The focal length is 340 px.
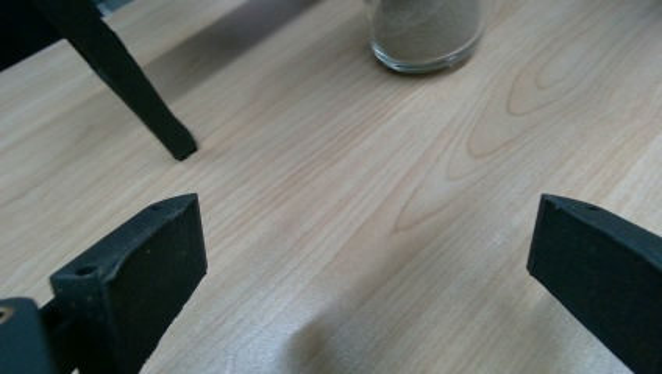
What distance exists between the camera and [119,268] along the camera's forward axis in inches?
2.41

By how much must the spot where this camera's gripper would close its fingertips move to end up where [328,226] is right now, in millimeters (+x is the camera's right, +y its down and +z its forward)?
(-11, 13, 63)

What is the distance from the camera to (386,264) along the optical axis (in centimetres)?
15.7

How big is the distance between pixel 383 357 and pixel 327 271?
0.147 ft

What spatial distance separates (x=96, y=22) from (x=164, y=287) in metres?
0.17

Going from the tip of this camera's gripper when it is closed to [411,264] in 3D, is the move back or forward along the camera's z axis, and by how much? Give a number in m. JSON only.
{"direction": "forward", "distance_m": 0.040}

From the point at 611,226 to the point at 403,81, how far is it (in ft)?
0.59

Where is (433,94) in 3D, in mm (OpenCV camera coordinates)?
(66, -61, 220)

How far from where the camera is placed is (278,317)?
15.3 cm

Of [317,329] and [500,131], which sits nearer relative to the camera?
[317,329]

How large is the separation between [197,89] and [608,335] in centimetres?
30.5

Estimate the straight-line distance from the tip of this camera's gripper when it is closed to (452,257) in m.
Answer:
0.06

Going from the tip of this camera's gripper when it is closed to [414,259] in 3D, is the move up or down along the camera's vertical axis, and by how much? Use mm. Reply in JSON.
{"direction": "down", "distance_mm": 25}

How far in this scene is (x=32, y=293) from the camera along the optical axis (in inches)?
7.63

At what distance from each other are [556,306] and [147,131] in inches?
11.35

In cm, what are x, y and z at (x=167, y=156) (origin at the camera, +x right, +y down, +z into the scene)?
(-11.8, -2.3, 24.5)

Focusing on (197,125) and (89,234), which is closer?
(89,234)

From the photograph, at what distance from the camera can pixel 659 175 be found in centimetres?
15.2

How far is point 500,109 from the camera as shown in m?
0.20

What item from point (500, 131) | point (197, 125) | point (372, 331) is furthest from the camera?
point (197, 125)

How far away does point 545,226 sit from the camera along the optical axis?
0.09 meters

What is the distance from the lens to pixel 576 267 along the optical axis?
0.08 metres

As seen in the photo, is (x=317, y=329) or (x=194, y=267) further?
(x=317, y=329)

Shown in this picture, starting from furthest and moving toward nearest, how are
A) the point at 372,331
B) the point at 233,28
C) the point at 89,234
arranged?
the point at 233,28 > the point at 89,234 > the point at 372,331

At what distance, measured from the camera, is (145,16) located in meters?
0.44

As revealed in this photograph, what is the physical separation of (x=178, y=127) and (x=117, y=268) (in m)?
0.18

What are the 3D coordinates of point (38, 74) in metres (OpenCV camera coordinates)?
(-0.350, -0.136, 0.402)
